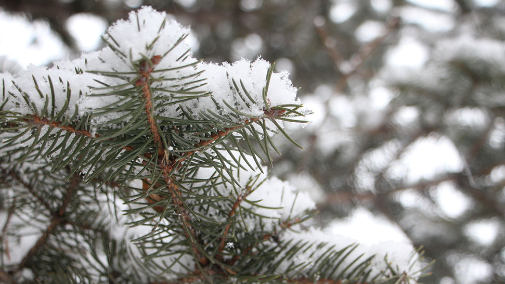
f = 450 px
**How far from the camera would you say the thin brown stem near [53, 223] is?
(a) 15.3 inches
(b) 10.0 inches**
b

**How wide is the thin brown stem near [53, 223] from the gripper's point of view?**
0.2 inches.

